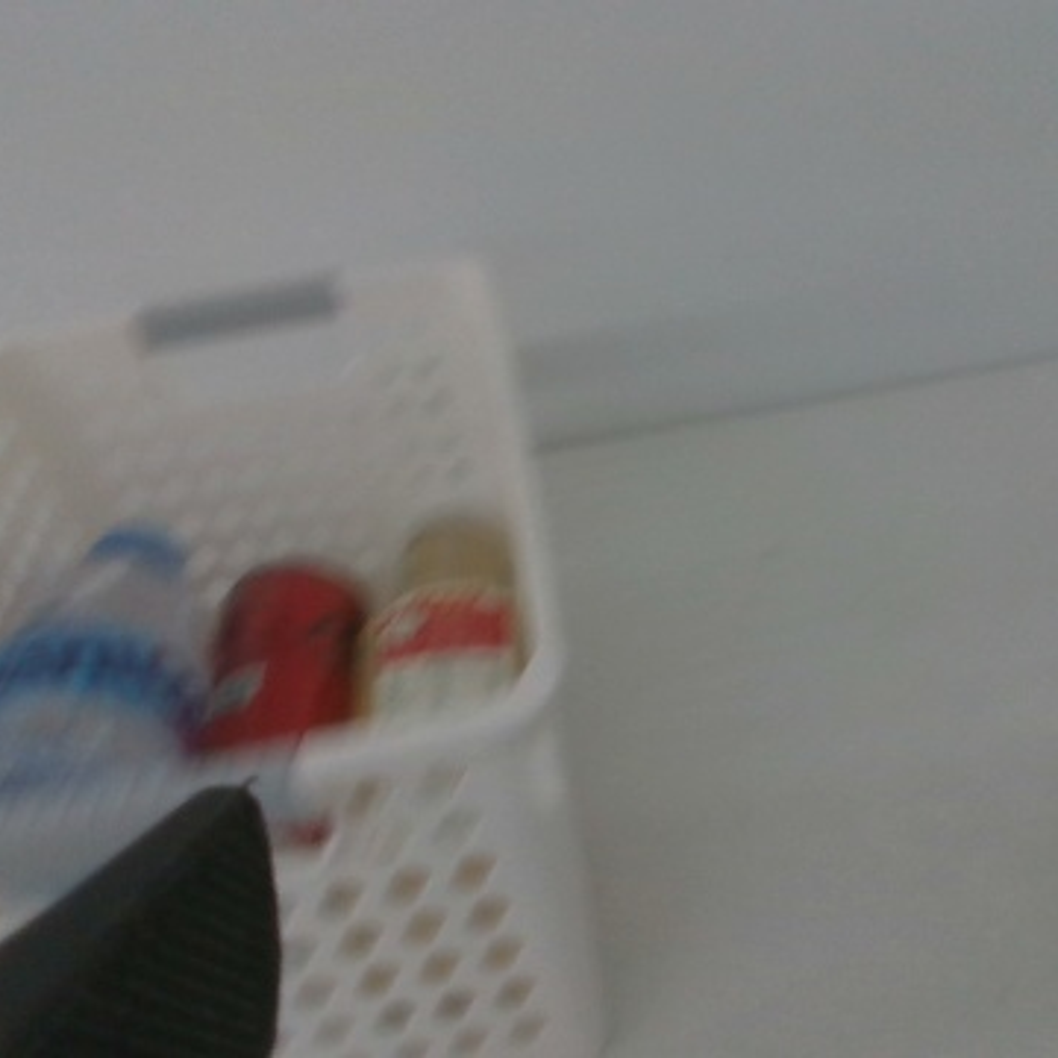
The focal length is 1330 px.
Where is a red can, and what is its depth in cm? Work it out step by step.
Position in the image: (286, 653)
Edges: (211, 649), (357, 672)
Size in the image = √((357 − 211)² + (672 − 649)²) = 148 px
Actual size ≈ 4.6 cm
Distance from the camera = focal length × actual size / size in the image = 1330 × 4.6 / 148 = 41.3 cm
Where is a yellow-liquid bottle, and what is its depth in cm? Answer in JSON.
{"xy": [445, 612], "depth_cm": 41.1}
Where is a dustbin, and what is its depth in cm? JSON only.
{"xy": [445, 865], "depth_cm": 28.8}
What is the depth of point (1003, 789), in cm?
41.8
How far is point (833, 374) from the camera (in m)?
0.641
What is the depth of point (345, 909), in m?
0.292
